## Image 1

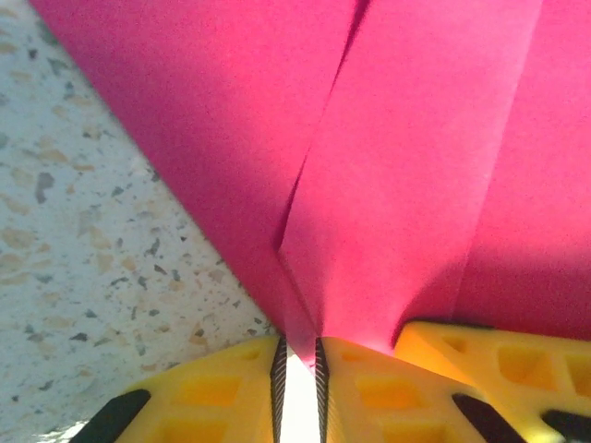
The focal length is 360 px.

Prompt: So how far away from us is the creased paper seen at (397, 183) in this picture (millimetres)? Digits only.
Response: 81

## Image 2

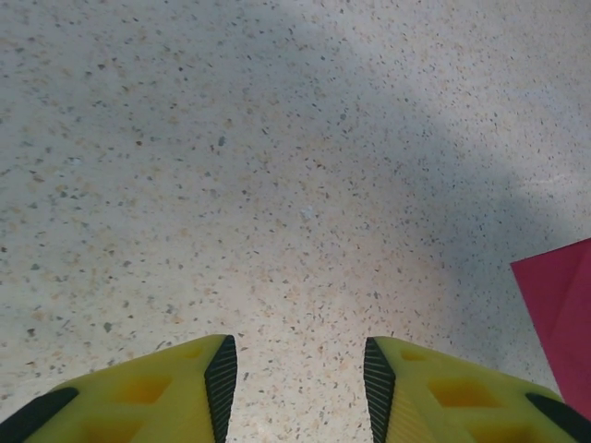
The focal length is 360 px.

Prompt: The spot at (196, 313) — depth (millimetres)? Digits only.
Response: 178

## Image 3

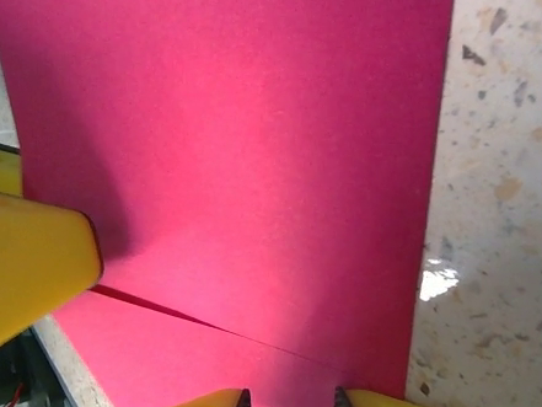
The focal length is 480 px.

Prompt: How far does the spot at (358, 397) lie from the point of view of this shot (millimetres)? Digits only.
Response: 81

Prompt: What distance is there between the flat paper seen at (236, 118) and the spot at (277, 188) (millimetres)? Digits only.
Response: 15

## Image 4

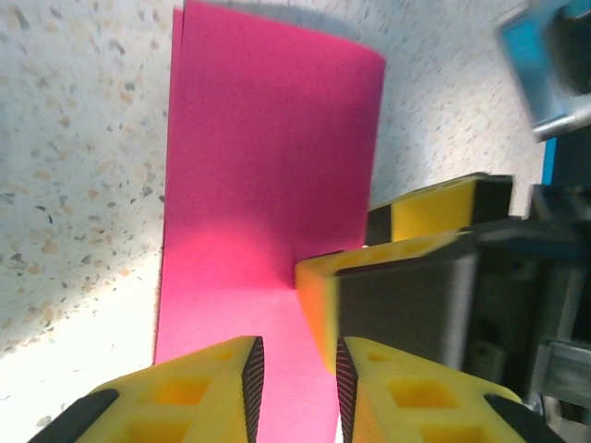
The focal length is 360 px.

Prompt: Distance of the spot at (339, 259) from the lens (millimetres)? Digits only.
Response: 124

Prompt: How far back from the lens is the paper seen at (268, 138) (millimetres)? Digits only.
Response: 137

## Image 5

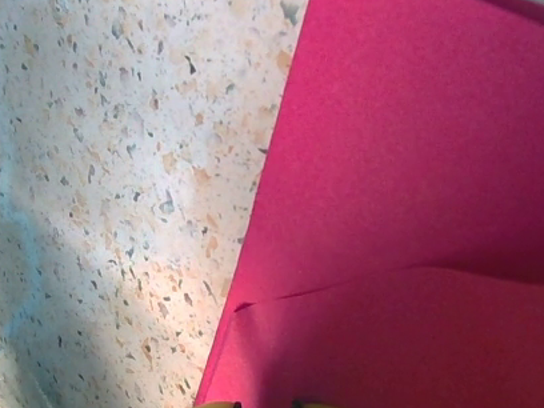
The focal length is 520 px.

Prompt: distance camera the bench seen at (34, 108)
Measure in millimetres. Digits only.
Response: 131

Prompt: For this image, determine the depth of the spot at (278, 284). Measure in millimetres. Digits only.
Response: 85

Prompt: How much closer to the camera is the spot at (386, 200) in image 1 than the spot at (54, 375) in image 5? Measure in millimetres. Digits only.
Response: 80

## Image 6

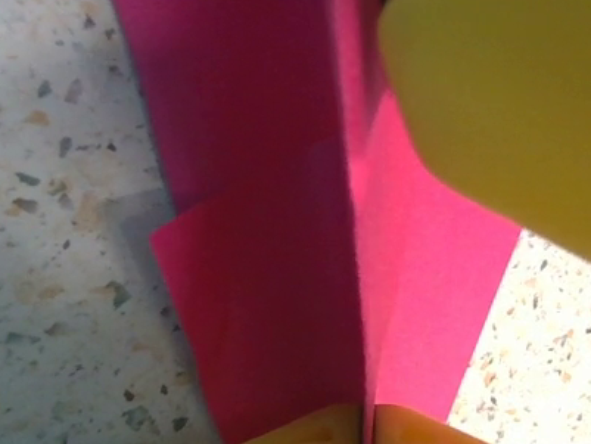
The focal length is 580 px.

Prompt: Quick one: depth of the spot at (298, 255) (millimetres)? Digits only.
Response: 88

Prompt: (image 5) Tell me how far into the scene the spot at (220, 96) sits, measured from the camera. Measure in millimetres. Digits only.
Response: 87

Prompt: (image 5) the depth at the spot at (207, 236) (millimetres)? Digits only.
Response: 97

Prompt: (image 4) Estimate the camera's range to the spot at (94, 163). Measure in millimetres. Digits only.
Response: 103

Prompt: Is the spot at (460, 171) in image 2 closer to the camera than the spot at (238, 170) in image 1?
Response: No.

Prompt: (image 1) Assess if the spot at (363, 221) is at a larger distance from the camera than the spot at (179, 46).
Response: Yes.

